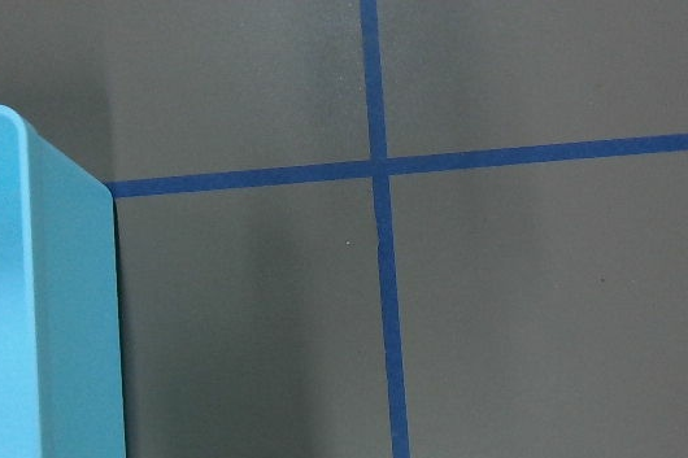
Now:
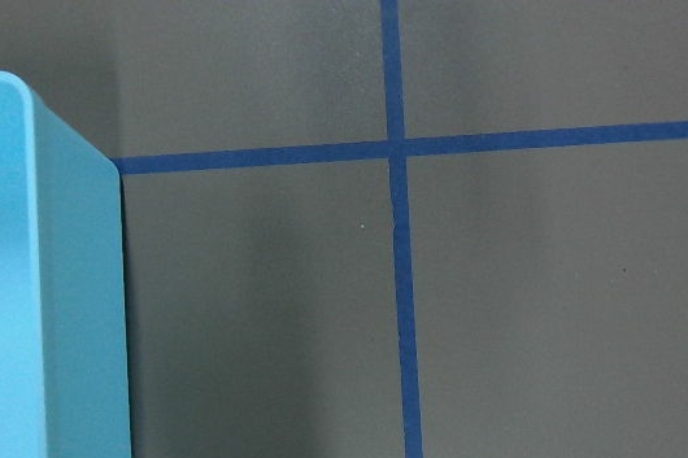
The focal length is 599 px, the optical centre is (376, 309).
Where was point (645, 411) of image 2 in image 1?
[626, 418]
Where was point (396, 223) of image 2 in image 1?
[381, 240]
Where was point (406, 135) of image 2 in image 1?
[389, 155]
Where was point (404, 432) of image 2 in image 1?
[392, 442]
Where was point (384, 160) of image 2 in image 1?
[368, 179]
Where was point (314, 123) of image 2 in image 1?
[300, 145]
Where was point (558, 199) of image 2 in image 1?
[537, 213]
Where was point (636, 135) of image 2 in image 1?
[611, 150]
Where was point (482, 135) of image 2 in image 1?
[462, 153]
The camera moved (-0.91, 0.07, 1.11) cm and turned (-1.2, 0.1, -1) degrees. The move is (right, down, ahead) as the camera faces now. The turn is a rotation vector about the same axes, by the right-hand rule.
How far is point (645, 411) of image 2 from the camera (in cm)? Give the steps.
Match in image 1: (626, 418)
Lens distortion: small
With the camera's turn undone = (626, 418) rotated by (1.2, -0.1, 1) degrees = (622, 409)
Disparity in x = 622 - 645 = -23 px
Pixels from centre = 622 - 376 = 246 px
Depth = (focal length * move right - pixels from centre * move ahead) / disparity = (599 * (-0.91) - 246 * 1.11) / (-23) = (-545.09 - 273.06) / (-23) = -818.15 / (-23) = 35.6 cm
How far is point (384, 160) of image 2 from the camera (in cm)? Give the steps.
Match in image 1: (368, 179)
Lens distortion: small
With the camera's turn undone = (368, 179) rotated by (1.2, -0.1, 1) degrees = (369, 166)
Disparity in x = 369 - 384 = -15 px
Pixels from centre = 369 - 376 = -7 px
Depth = (focal length * move right - pixels from centre * move ahead) / disparity = (599 * (-0.91) - (-7) * 1.11) / (-15) = (-545.09 - (-7.77)) / (-15) = -537.32 / (-15) = 35.8 cm
